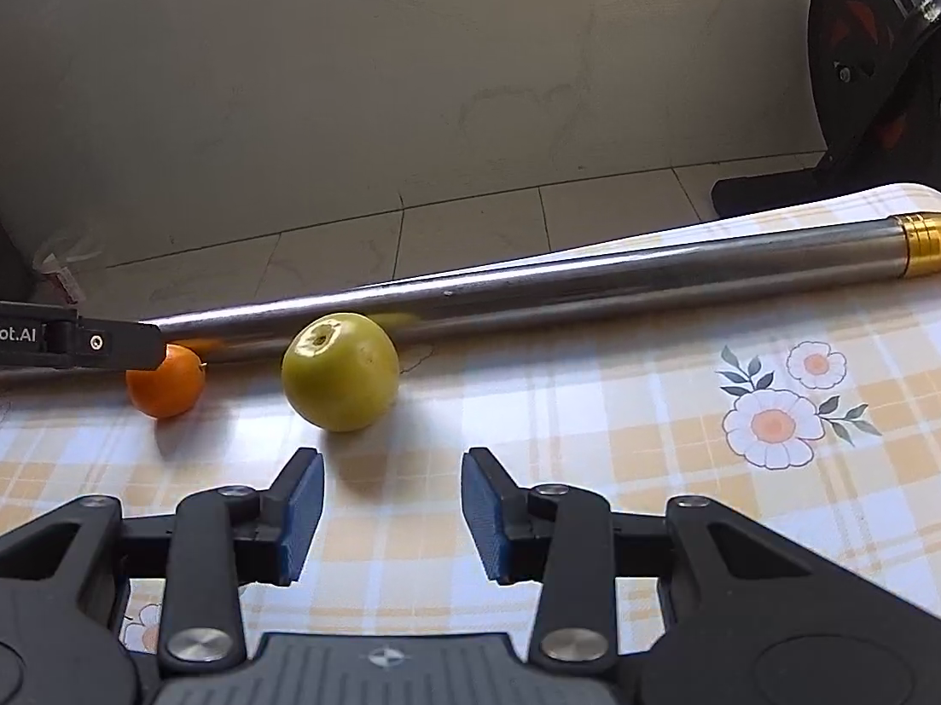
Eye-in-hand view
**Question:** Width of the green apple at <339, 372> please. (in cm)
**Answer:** 4.7 cm

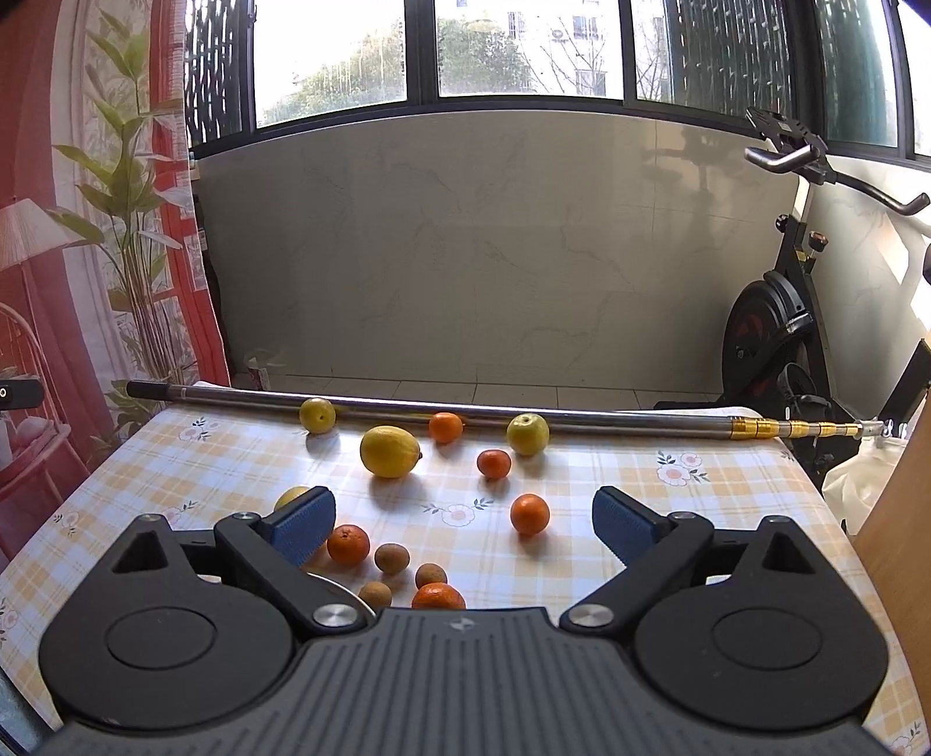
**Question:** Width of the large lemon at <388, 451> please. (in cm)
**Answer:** 6.0 cm

